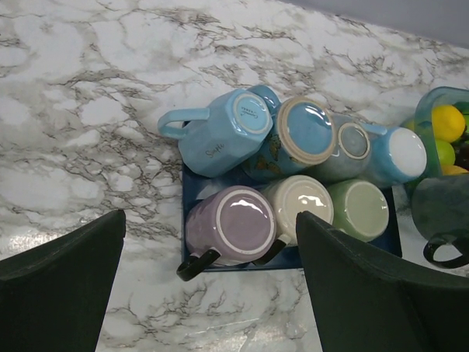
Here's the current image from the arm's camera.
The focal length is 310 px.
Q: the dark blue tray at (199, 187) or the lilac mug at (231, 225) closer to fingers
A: The lilac mug.
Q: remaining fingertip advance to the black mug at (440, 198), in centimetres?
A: Roughly 12.5 cm ahead of the tips.
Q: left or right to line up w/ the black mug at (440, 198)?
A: It's right for the black mug at (440, 198).
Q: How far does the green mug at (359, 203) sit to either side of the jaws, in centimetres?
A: Probably 18.2 cm right.
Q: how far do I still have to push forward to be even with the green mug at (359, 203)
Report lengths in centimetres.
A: Close to 14.4 cm.
